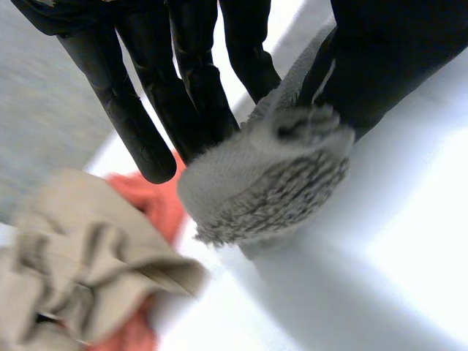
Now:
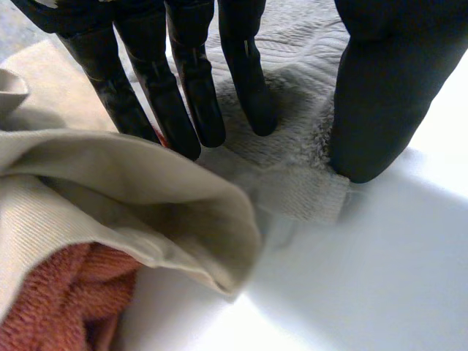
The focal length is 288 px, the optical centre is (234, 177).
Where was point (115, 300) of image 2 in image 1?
[150, 303]
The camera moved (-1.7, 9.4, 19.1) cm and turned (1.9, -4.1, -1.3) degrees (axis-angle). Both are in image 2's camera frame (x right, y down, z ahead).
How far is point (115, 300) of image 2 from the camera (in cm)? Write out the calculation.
Same point in image 1: (150, 303)
Lens distortion: small
With the camera's turn undone = (150, 303) rotated by (-1.9, 4.1, 1.3) degrees = (168, 310)
Parallax in x = 168 - 115 = 53 px
Pixels from centre = 168 - 234 = -66 px
Depth = (focal length * move right - pixels from centre * move ahead) / parallax = (288 * (-1.7) - (-66) * 19.1) / 53 = (-489.6 - (-1260.6)) / 53 = 771 / 53 = 14.5 cm
